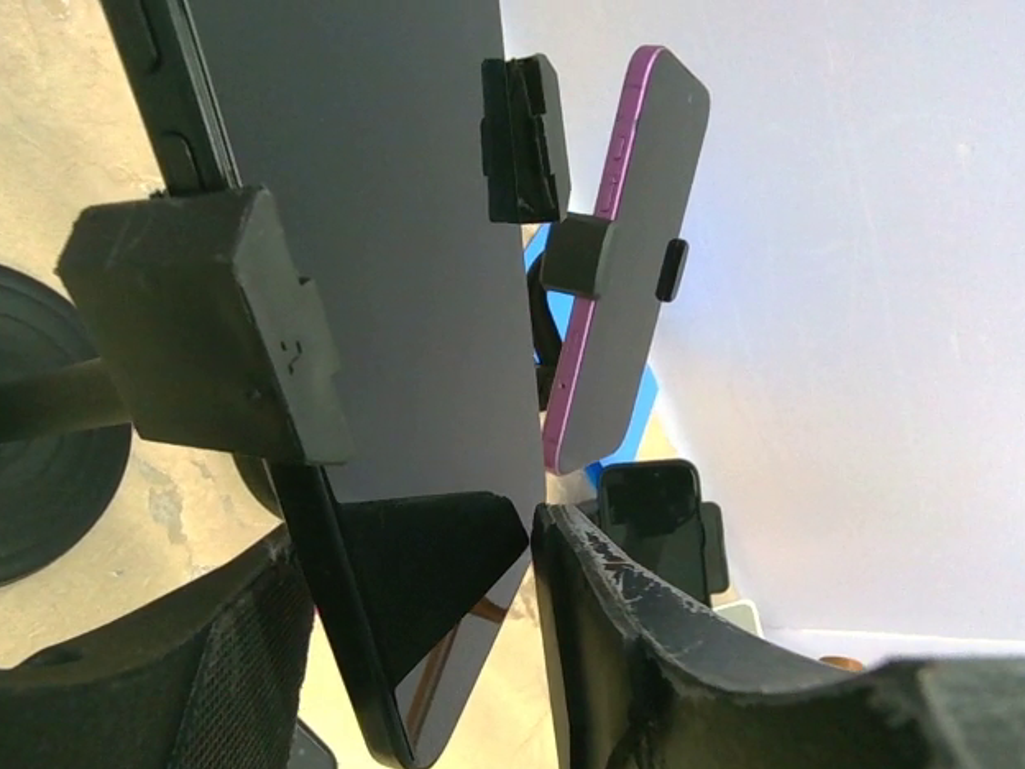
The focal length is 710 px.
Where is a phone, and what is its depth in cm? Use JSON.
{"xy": [664, 105], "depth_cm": 23.0}
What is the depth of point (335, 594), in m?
0.087
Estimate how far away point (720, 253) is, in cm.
63.9
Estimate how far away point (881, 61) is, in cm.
49.4
